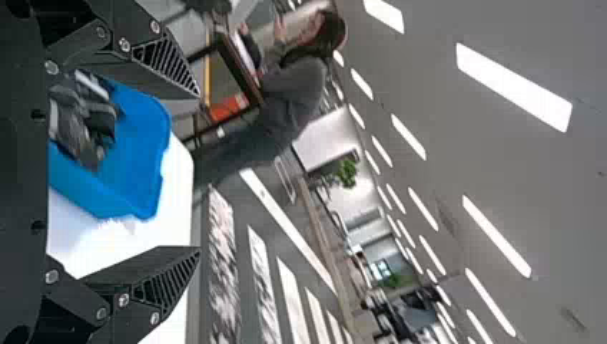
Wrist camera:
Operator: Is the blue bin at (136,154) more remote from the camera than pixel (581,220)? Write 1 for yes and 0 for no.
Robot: 0
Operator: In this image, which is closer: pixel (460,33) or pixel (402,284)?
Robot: pixel (460,33)
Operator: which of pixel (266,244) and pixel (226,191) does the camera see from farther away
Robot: pixel (266,244)
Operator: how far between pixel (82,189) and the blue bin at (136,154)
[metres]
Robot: 0.19 m
